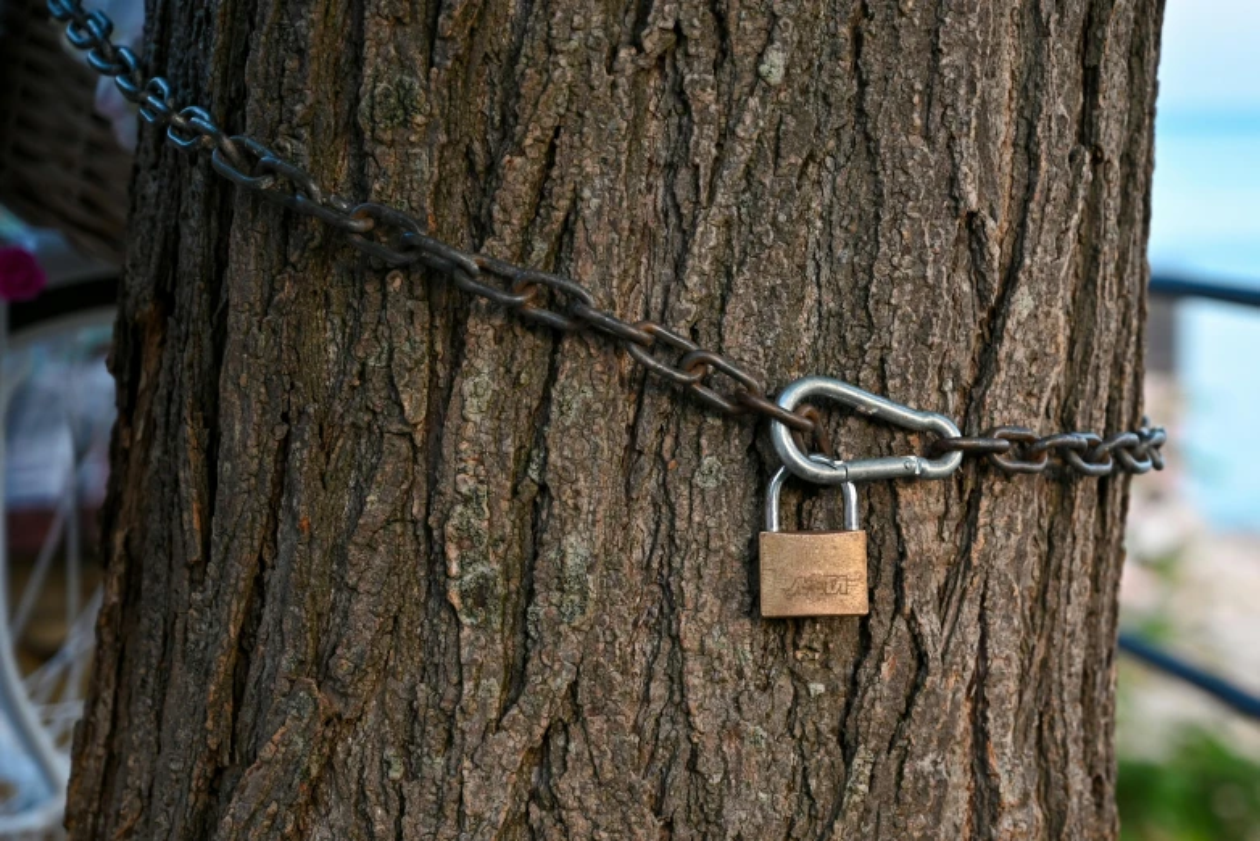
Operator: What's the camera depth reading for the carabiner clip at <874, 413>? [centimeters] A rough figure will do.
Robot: About 71 centimeters
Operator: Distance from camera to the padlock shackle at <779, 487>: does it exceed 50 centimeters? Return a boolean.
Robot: True
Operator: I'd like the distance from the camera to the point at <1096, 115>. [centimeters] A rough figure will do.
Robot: About 74 centimeters
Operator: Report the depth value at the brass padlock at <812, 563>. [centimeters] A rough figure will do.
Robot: About 70 centimeters
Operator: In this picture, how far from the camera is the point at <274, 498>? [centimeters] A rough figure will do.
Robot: About 73 centimeters
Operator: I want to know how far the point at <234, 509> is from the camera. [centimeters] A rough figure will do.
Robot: About 74 centimeters
